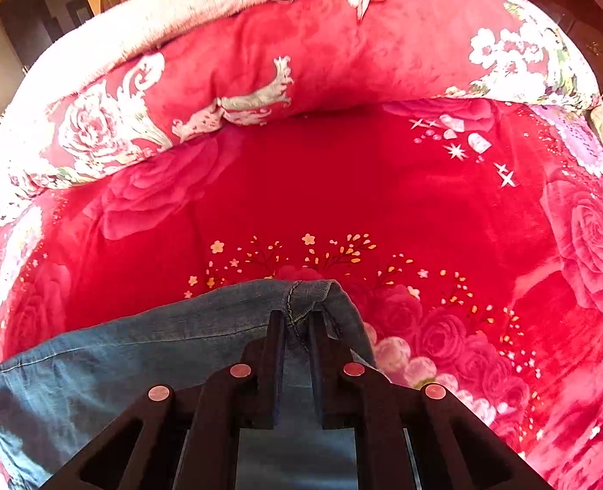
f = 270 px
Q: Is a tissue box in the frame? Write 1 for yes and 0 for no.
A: 0
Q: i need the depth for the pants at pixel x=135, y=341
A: ~14cm.
